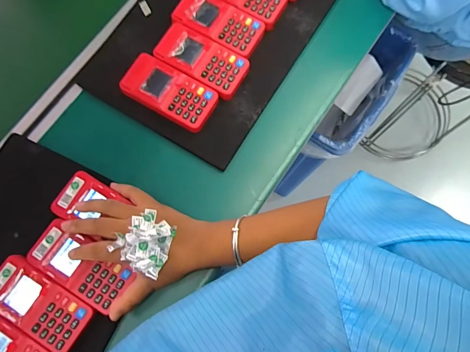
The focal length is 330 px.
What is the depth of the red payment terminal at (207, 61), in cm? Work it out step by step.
Endpoints: (164, 34), (240, 82)
Real size ~ 12.3 cm
Apparent size = sqrt((240 - 164)**2 + (82 - 34)**2) = 90 px
Distance from the camera = focal length * real size / apparent size = 330 * 12.3 / 90 = 45.1 cm
